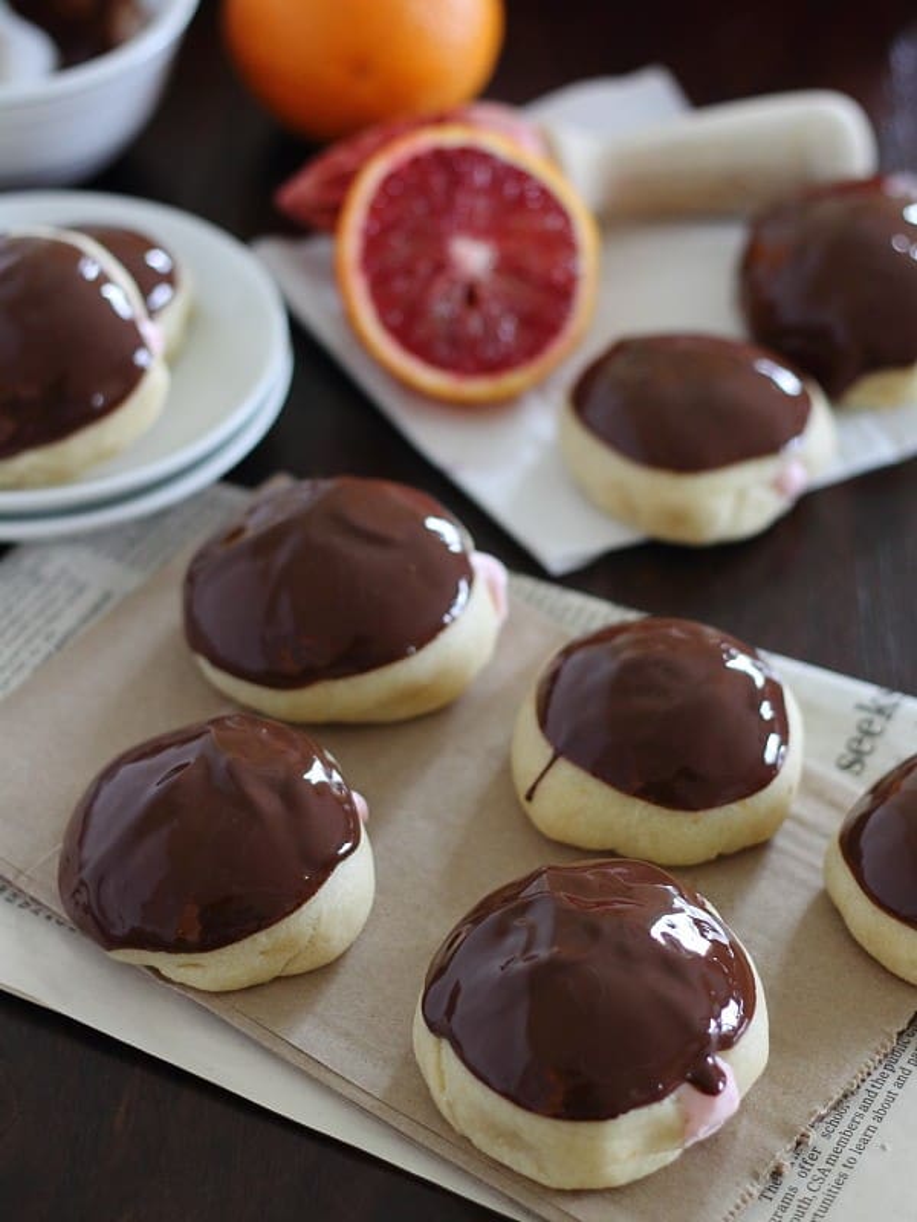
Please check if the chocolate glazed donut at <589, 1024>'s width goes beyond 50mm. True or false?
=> True
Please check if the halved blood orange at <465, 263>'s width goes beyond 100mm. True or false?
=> False
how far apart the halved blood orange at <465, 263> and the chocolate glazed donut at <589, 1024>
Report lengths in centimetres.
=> The segment joining the halved blood orange at <465, 263> and the chocolate glazed donut at <589, 1024> has a length of 26.6cm.
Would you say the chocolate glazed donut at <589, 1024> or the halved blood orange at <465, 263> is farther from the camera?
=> Between the chocolate glazed donut at <589, 1024> and the halved blood orange at <465, 263>, the object deeper in the scene is the halved blood orange.
